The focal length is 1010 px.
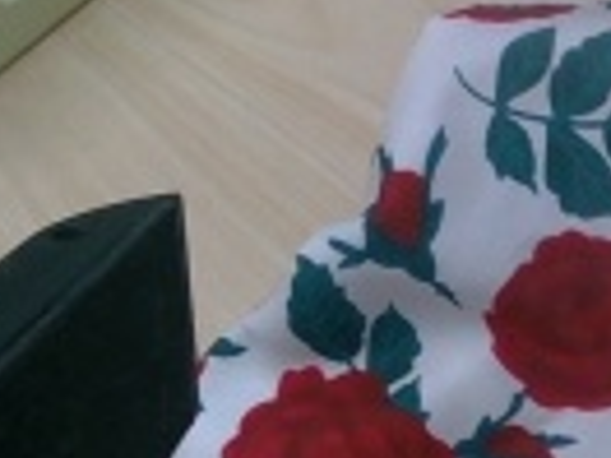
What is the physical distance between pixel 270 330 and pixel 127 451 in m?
0.10

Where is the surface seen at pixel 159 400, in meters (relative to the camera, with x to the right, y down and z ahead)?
(-0.012, 0.015, 0.093)

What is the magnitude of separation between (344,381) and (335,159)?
8.8 cm

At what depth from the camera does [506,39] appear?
0.563 feet

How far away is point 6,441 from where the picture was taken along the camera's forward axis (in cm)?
7.4

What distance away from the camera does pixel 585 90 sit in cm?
16.6

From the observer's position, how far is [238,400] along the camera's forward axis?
0.19 meters

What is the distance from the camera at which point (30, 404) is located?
0.08 meters

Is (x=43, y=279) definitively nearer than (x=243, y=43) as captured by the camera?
Yes

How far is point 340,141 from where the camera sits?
0.857ft

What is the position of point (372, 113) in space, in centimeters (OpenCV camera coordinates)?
(1.8, -3.0, 26.2)

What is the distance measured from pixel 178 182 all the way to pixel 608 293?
142mm

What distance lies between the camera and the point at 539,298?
0.17 m

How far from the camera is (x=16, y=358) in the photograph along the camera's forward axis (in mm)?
74

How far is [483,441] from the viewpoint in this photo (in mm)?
171

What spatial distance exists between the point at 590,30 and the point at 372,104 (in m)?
0.10

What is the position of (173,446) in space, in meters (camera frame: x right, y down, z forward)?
(-0.011, 0.019, 0.096)

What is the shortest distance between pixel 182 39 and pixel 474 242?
0.17 m

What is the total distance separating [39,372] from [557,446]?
0.370ft
